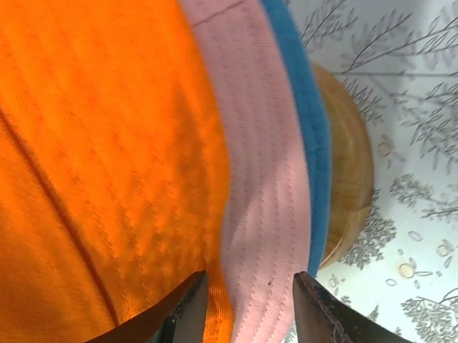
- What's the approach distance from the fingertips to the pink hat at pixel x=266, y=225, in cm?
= 1.2
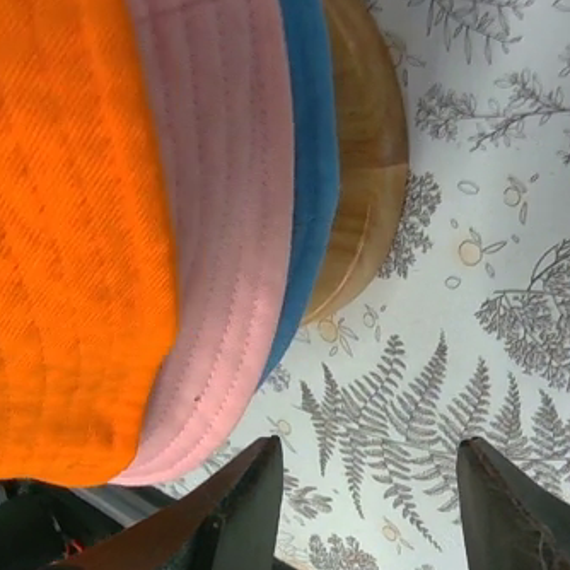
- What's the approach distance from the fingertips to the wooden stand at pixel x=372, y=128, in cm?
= 12.5
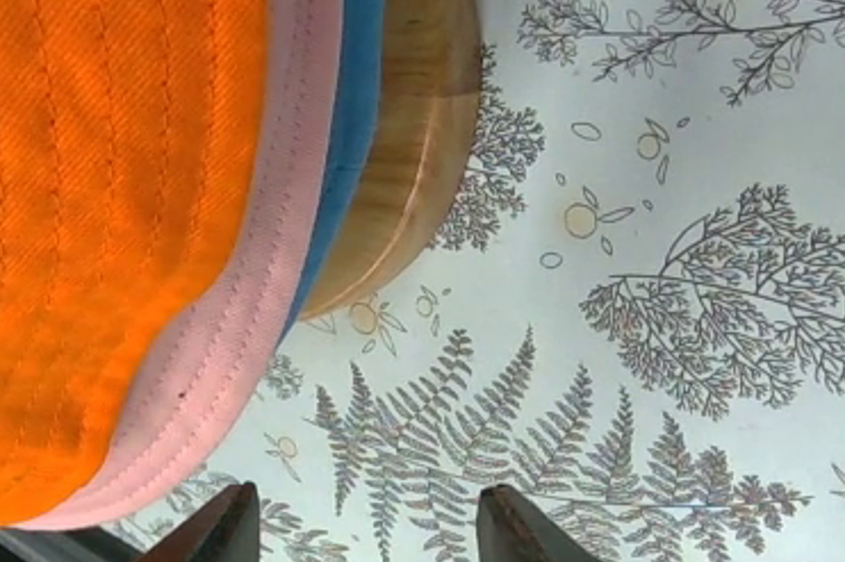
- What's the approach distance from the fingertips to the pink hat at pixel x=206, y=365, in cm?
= 4.0
